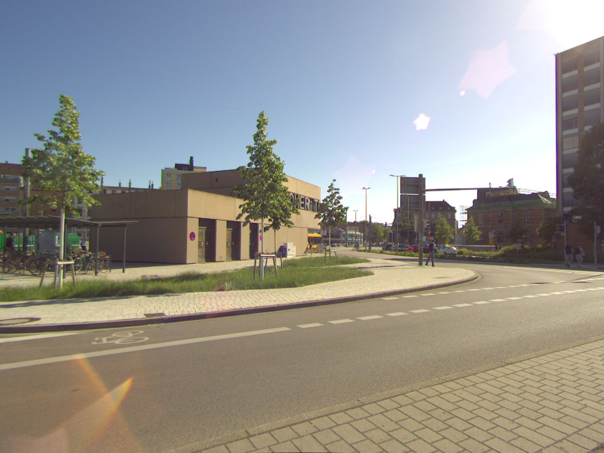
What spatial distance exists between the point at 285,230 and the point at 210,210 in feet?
37.2

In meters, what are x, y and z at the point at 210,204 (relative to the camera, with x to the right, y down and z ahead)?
(-6.24, -1.46, 25.37)

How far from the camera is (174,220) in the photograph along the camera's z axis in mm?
23557

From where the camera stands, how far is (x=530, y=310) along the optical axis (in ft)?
25.4

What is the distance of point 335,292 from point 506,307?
13.4ft

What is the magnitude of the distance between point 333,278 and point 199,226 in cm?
1262

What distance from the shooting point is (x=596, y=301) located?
8.73m

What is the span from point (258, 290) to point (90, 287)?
16.0 ft

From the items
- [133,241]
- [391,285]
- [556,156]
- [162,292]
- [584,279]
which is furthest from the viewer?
[556,156]

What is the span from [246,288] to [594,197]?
55.8 metres

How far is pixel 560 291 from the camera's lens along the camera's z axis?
10.5 m

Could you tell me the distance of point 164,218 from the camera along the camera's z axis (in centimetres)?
2403

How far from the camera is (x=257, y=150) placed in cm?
1342

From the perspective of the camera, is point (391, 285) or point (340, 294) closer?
point (340, 294)

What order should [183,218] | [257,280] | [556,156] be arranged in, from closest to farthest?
1. [257,280]
2. [183,218]
3. [556,156]

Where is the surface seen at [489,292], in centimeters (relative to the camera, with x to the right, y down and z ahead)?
(514, 174, 1013)

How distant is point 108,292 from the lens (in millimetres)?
10655

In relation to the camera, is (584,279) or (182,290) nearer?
(182,290)

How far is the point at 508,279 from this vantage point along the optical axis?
14.2 meters

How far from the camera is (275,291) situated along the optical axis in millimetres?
10408

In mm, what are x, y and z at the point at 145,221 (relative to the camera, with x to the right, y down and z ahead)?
(-10313, -327, 24612)

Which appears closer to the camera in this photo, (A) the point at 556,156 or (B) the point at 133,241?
(B) the point at 133,241

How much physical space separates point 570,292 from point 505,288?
5.23ft
